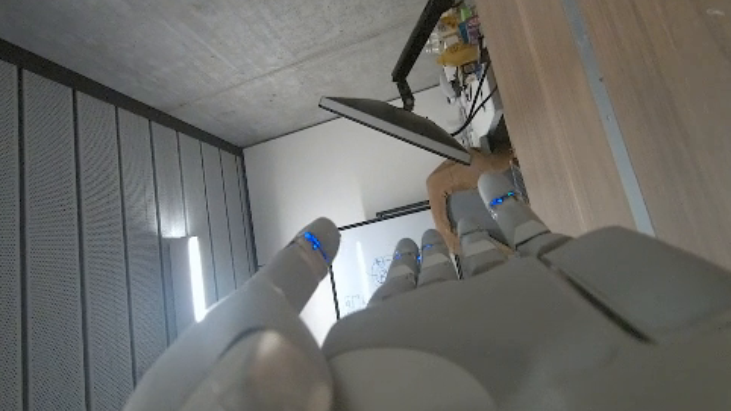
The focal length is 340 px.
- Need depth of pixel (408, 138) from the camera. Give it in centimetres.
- 76.2cm
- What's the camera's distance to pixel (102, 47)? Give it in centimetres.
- 132.6cm
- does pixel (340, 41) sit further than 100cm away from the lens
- yes
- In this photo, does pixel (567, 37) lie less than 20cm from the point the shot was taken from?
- no
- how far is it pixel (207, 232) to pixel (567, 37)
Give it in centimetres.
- 214.7cm
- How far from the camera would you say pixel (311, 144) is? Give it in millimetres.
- 2498mm
